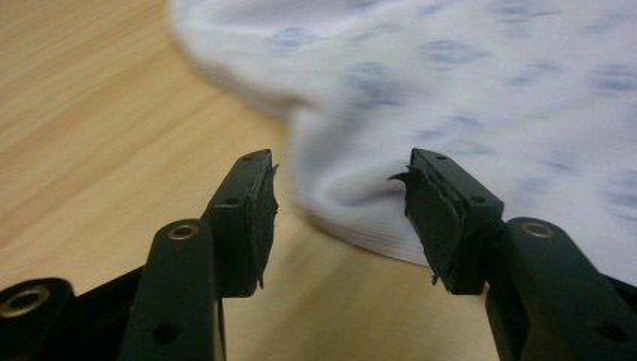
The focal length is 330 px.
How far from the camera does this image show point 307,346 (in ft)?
0.37

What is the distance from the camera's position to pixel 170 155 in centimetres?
14.7

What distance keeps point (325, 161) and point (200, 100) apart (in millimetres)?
76

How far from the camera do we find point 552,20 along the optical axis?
175 mm

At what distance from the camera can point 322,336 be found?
113 millimetres

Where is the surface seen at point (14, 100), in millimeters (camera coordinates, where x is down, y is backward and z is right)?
(-41, -166, -156)

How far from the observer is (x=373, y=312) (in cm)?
11.6

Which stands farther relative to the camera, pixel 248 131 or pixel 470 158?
pixel 248 131

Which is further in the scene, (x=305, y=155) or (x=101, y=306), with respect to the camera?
(x=305, y=155)

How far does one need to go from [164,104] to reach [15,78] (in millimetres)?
87

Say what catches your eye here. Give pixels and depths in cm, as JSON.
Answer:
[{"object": "towel", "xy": [483, 91], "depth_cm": 15.1}]

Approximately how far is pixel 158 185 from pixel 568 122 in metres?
0.18

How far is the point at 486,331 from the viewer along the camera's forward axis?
0.11 m

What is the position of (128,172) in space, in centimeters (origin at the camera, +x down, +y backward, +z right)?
(-0.4, -14.5, -8.5)

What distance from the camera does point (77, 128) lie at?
0.513ft

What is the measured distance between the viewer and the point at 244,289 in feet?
0.26

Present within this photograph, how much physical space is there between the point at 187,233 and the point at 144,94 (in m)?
0.12
